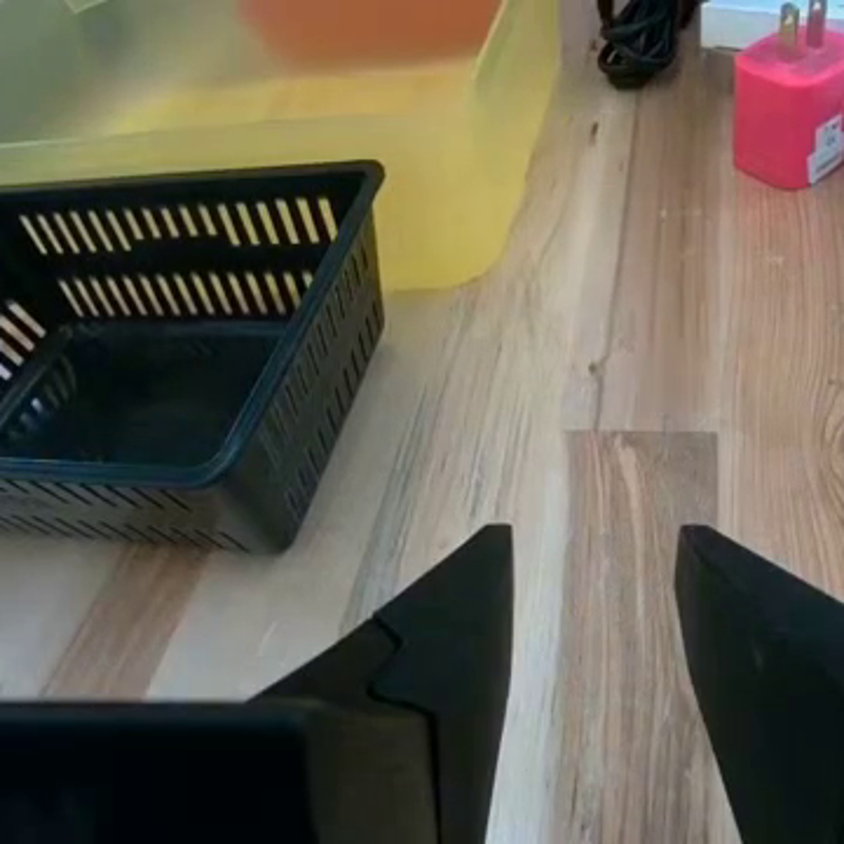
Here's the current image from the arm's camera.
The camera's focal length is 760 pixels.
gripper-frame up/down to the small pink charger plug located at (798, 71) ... up 3.1 in
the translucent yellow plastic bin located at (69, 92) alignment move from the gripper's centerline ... left 9.4 in, up 3.3 in
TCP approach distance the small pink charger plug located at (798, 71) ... 6.4 in
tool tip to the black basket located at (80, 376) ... 8.8 in
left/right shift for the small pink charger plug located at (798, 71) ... right 2.9 in
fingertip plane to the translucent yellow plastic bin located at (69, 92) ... 12.1 in
